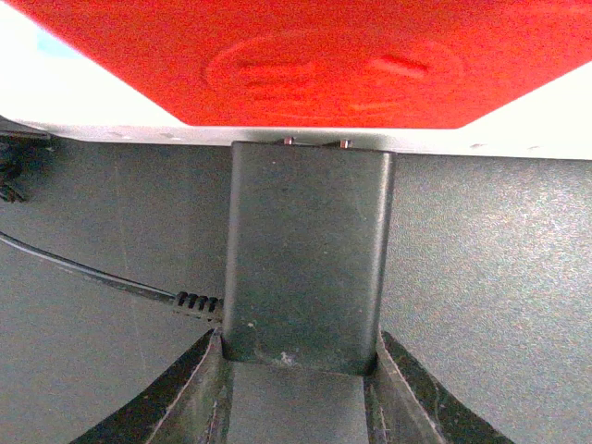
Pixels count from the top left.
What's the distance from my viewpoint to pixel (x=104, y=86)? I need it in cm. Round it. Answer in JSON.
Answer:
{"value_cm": 7}
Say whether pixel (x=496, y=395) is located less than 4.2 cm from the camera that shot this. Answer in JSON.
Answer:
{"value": false}
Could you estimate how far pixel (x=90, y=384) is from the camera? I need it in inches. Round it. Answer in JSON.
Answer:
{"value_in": 4}
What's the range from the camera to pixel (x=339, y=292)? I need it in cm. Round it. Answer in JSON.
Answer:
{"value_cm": 8}
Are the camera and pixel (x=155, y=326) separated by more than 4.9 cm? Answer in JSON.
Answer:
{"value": true}
